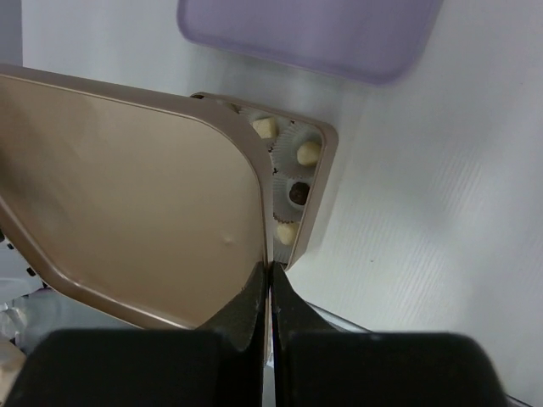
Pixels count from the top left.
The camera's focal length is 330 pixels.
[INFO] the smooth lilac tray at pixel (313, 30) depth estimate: 373 millimetres
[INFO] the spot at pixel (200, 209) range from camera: 146 millimetres
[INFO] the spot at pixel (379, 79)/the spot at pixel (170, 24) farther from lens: the spot at pixel (170, 24)
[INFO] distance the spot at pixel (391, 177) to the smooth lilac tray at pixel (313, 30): 190 millimetres
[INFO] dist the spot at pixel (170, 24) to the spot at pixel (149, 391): 505 millimetres
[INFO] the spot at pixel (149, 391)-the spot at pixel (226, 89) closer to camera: the spot at pixel (149, 391)
